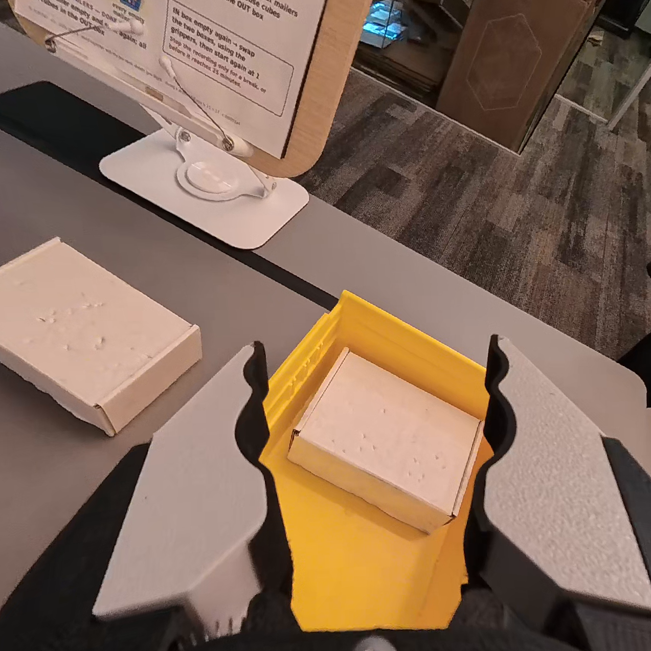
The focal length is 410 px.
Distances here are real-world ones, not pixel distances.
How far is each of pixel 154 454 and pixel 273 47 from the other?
40.0cm

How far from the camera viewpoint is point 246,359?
12.3 cm

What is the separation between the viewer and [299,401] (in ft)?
1.305

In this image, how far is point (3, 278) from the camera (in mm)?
394

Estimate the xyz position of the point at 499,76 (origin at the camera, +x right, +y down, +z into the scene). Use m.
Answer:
(0.975, -1.328, 2.339)

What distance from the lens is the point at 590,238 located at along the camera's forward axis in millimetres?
2107

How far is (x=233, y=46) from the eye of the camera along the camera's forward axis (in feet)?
1.338

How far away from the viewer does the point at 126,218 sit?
0.540 meters

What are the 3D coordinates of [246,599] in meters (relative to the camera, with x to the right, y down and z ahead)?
(-0.013, 0.047, 0.067)

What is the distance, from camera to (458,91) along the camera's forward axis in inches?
98.43

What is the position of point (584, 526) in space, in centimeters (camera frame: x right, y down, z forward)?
(4.5, 3.5, 6.1)

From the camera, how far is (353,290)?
1.760 ft

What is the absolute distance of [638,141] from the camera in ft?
10.359

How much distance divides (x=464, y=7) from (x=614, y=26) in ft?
11.875
